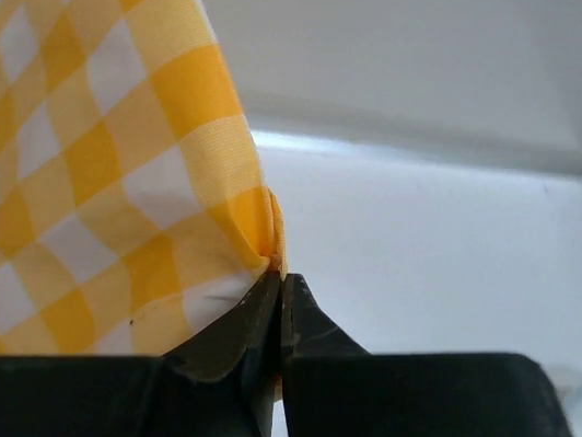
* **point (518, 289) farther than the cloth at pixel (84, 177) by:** 32.0 cm.
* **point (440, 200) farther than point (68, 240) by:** 31.9 cm.
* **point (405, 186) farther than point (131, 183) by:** 32.3 cm.
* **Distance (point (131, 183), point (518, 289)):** 46.7 cm.
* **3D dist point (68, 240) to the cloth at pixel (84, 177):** 2.6 cm.
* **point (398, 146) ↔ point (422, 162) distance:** 3.5 cm.
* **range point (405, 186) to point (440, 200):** 4.8 cm.
